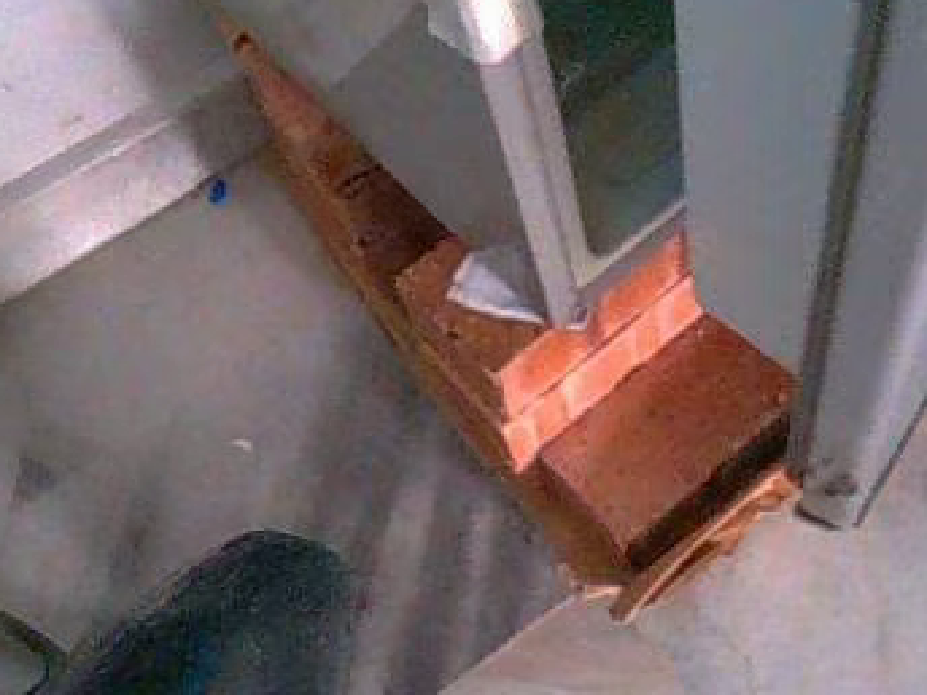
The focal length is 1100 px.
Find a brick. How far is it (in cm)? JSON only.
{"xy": [693, 426], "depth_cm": 71.6}
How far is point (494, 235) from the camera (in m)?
0.528
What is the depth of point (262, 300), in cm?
86.1
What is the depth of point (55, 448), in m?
0.829
